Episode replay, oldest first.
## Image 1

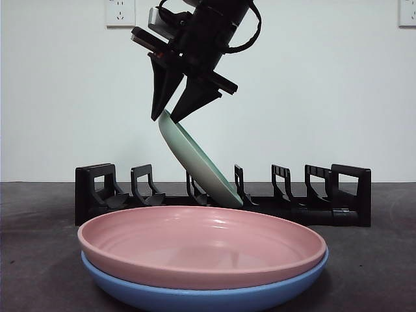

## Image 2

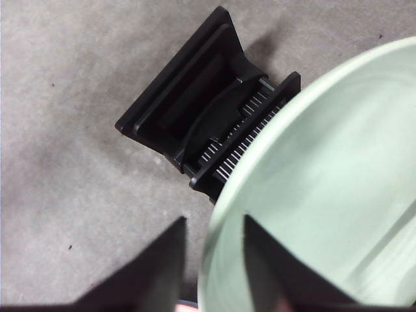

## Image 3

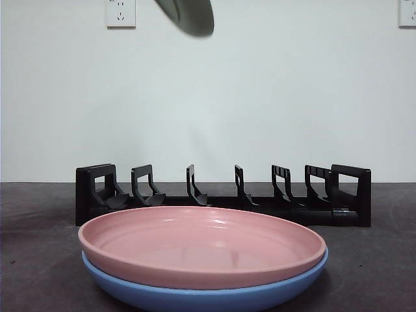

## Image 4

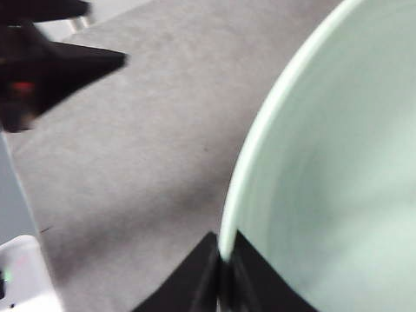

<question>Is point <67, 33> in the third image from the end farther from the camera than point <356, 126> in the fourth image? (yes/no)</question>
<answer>yes</answer>
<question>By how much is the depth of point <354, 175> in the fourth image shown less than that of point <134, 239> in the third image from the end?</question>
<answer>119 millimeters</answer>
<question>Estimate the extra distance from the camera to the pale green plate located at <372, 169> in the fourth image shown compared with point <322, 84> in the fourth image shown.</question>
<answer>30 millimeters</answer>
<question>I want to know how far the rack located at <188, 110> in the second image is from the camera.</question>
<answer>240 millimeters</answer>
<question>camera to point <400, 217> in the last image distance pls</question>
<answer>169 millimeters</answer>
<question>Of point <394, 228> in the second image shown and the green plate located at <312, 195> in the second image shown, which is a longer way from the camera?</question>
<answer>point <394, 228> in the second image shown</answer>
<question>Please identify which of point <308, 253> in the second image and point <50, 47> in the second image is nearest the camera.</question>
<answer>point <308, 253> in the second image</answer>
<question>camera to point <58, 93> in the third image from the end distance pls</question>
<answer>325 millimeters</answer>
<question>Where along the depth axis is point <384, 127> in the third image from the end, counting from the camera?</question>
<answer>158 millimeters</answer>
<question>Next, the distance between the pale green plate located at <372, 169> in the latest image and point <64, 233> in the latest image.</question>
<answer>459 millimeters</answer>
